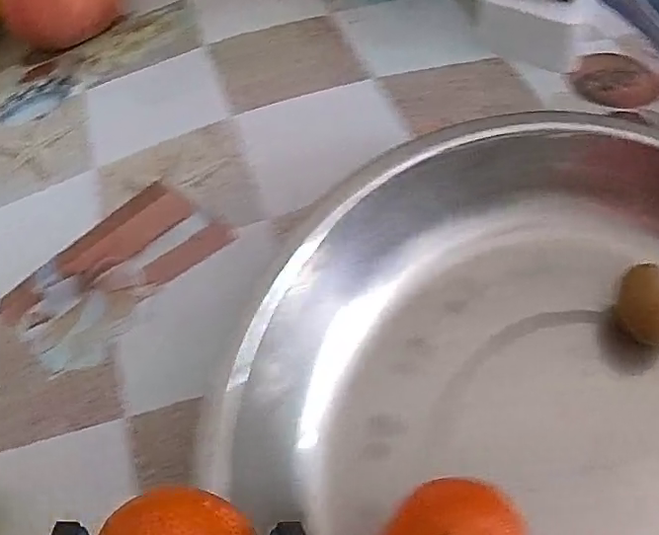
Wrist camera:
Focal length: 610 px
(1) How much distance separates the camera from the silver tray at pixel (551, 151)? A rough figure will do. Use a full sentence.
Solution: From the look of it, the silver tray at pixel (551, 151) is 20 cm from the camera.
(2) How much distance separates the camera from the small brown fruit at pixel (652, 301)? A rough figure will do. Use a full sentence.
Solution: From the look of it, the small brown fruit at pixel (652, 301) is 17 cm from the camera.
(3) How much distance separates the camera from the surface at (602, 405)? A rough figure will do. Use a full sentence.
Solution: From the look of it, the surface at (602, 405) is 18 cm from the camera.
(4) How much distance separates the camera from the surface at (122, 383)? A rough figure will do. Use a full sentence.
Solution: From the look of it, the surface at (122, 383) is 20 cm from the camera.
(5) How much distance separates the camera from the surface at (6, 32)? A rough figure will do. Use a full sentence.
Solution: From the look of it, the surface at (6, 32) is 35 cm from the camera.
